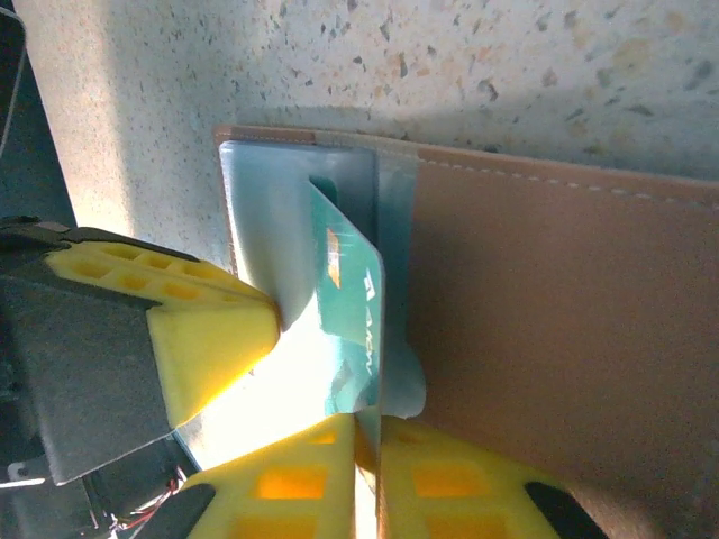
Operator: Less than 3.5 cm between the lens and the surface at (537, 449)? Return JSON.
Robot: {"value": false}
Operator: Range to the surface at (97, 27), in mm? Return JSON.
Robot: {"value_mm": 253}
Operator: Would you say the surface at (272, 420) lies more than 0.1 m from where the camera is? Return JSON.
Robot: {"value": true}
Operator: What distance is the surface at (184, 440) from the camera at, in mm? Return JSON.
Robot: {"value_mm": 399}
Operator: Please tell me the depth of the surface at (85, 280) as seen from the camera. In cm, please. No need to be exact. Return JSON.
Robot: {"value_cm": 11}
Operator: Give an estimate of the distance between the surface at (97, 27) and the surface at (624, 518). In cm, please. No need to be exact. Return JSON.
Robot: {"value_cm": 33}
